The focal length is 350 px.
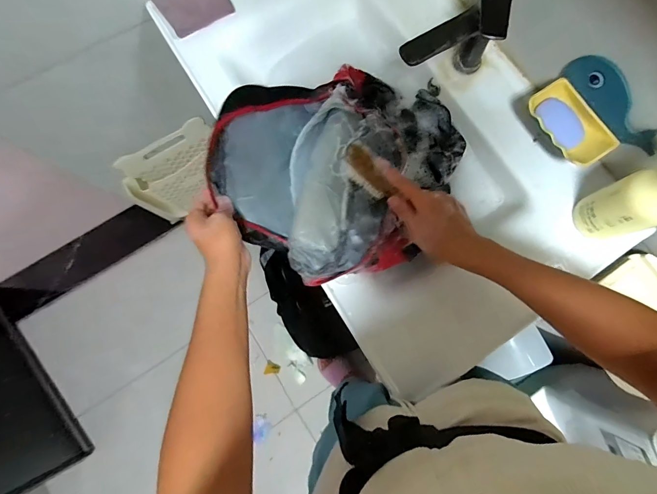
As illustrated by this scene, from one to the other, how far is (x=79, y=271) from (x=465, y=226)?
1.524 metres

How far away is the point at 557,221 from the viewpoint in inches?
20.43

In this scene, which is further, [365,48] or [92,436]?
[92,436]

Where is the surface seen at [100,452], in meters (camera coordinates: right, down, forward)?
(-0.766, 0.692, 1.285)

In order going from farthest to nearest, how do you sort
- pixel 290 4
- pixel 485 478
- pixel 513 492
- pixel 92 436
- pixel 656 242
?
pixel 92 436 > pixel 290 4 > pixel 656 242 > pixel 485 478 > pixel 513 492

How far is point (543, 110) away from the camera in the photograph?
480mm

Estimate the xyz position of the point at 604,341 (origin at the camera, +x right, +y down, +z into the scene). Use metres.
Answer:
(0.270, 0.092, 0.325)

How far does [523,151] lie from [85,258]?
1566mm

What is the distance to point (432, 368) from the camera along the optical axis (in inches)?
19.22

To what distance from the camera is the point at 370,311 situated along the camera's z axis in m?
0.511

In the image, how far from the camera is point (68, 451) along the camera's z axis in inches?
49.25

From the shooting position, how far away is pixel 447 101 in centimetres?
57.7

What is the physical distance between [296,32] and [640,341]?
683mm

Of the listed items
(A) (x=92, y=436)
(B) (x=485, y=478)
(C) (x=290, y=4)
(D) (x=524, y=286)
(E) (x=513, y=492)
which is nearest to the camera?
(E) (x=513, y=492)

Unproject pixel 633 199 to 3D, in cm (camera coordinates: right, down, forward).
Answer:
(37.3, -5.9, 39.5)

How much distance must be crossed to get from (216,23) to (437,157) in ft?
1.493

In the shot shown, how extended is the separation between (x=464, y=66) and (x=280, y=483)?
1269 millimetres

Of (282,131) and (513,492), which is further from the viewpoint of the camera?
(282,131)

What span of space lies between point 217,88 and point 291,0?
0.742 ft

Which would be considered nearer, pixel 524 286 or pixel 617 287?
pixel 524 286

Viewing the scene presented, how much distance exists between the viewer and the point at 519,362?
92.6 cm

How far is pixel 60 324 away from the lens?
136.5 centimetres

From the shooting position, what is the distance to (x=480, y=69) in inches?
22.10
